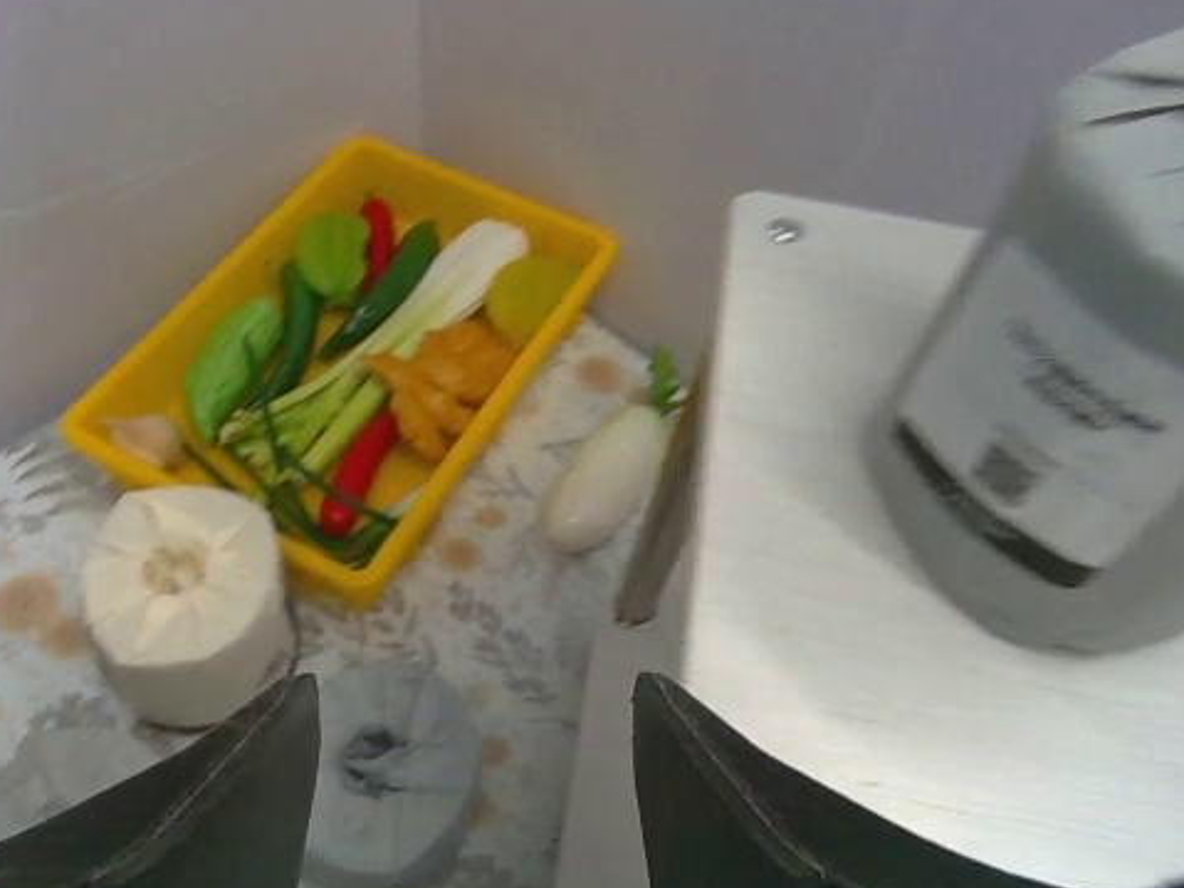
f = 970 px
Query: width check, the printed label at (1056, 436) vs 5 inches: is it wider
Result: No
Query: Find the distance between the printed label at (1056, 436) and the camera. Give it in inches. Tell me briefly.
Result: Relative to the camera, the printed label at (1056, 436) sits at a depth of 8 inches.
